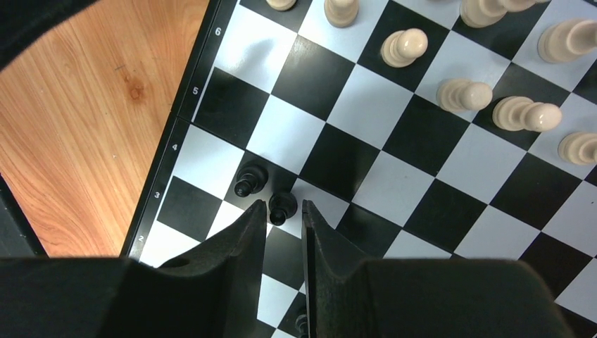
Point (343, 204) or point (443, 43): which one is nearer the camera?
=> Point (443, 43).
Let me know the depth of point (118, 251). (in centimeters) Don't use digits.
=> Twenty-one centimetres.
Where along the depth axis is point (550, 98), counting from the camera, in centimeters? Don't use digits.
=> Fourteen centimetres.
